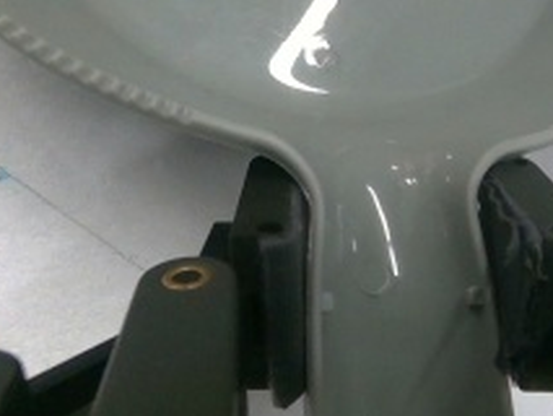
Query: depth from camera for the point at (x=455, y=204)
In cm, please. Format: JSON
Result: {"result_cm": 9.4}
Query: distance camera the point at (x=372, y=357)
In cm, please. Format: JSON
Result: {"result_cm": 8.5}
Query: the camera and the point at (x=68, y=146) more than 30 centimeters apart? Format: JSON
Result: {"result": false}
Query: Checking: how far is the point at (x=203, y=42) from my camera right now (cm)? Format: JSON
Result: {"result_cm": 11.4}
